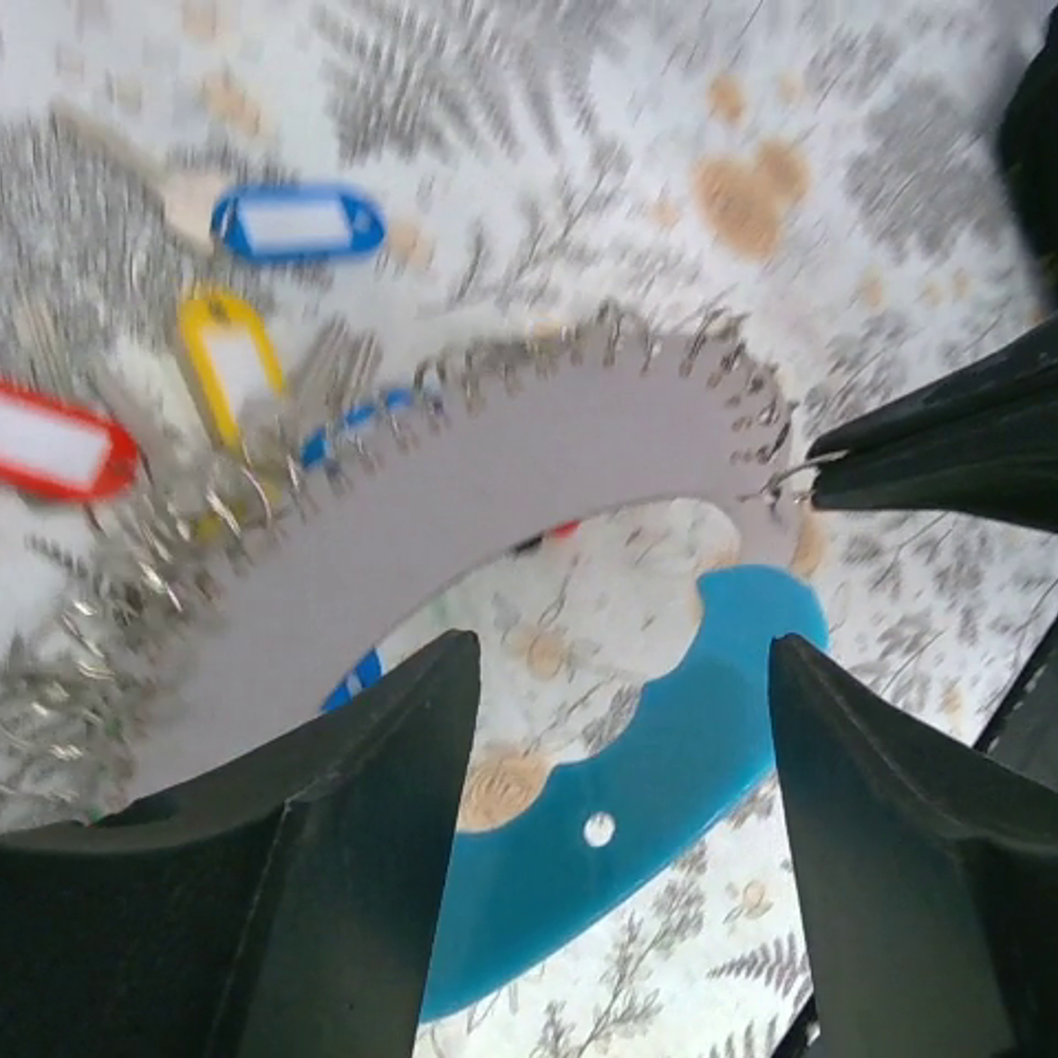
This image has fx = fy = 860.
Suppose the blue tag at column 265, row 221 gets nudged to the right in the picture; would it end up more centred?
Yes.
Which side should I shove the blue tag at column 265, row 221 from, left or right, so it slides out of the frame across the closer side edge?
Right.
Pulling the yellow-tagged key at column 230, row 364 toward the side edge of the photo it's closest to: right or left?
Left.
